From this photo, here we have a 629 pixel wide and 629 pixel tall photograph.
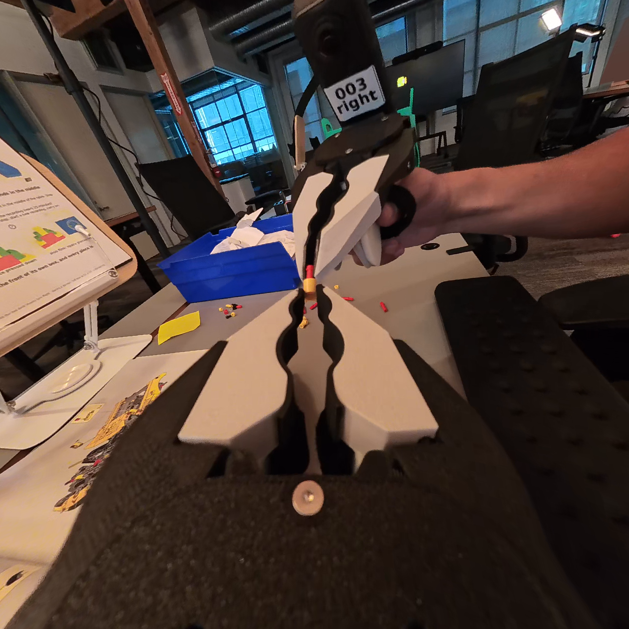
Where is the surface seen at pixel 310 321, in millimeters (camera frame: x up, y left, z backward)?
(-11, 6, -410)

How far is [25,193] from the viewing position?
37.6cm

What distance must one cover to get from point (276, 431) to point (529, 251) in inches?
88.43

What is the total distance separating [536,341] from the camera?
249mm

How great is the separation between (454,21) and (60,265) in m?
7.473

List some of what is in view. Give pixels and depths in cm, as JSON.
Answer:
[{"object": "yellow paper", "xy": [178, 326], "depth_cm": 50.8}, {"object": "blue bin", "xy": [231, 272], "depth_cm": 51.7}, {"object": "black mat", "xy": [527, 374], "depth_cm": 22.2}, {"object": "document stand", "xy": [51, 238], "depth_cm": 37.8}, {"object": "small yellow connector", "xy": [309, 285], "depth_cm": 14.4}]

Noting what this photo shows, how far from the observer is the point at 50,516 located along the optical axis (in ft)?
0.728

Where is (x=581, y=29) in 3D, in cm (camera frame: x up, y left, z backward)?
(319.2, -298.7, -295.4)

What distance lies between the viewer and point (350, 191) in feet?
0.550

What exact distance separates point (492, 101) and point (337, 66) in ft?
4.076

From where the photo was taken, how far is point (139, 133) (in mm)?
4518

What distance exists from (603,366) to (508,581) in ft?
1.468

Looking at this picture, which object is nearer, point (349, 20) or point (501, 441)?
point (349, 20)

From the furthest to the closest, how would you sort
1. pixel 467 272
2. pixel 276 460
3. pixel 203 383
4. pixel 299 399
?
pixel 467 272
pixel 299 399
pixel 276 460
pixel 203 383

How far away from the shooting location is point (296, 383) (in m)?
0.309

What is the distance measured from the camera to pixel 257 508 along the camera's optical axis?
0.048m

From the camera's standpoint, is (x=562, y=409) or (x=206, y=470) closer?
(x=206, y=470)

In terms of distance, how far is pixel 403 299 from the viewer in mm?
397
